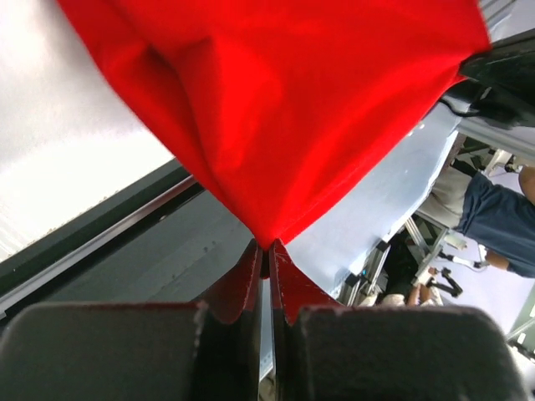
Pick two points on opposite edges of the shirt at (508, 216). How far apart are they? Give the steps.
Physical span: about 30.9 cm
Edges: (492, 249), (520, 194)
Span in the image = sqrt((520 - 492)^2 + (249 - 194)^2) = 62 px
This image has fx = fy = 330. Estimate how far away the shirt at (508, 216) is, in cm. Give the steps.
Depth = focal length * physical span / span in the image = 330 * 30.9 / 62 = 164.5 cm
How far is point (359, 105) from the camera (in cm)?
16.6
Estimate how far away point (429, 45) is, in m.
0.191
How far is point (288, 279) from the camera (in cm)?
9.3
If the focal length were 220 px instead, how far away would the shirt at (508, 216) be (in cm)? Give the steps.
Depth = focal length * physical span / span in the image = 220 * 30.9 / 62 = 109.6 cm
